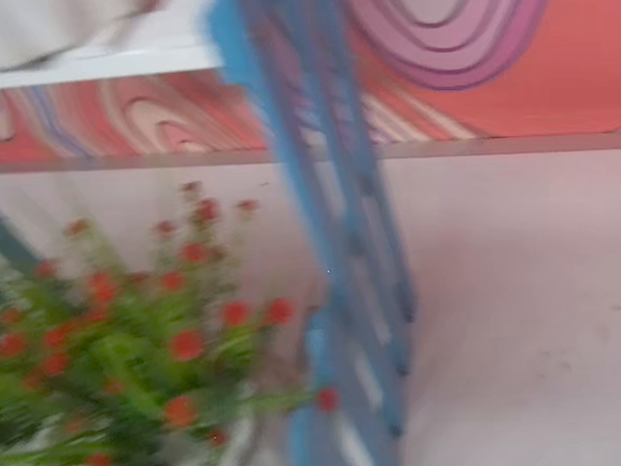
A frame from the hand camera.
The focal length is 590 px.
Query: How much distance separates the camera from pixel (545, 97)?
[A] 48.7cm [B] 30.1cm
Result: [A]
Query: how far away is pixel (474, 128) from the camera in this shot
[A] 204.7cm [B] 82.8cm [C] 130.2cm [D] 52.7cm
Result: [D]
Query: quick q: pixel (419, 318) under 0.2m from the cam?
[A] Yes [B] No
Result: [B]
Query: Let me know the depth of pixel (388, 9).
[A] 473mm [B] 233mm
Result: [A]
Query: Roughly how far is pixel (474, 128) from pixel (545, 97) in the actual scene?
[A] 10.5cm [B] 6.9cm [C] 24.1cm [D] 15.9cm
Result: [B]
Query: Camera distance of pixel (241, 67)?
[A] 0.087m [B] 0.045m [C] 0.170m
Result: [C]
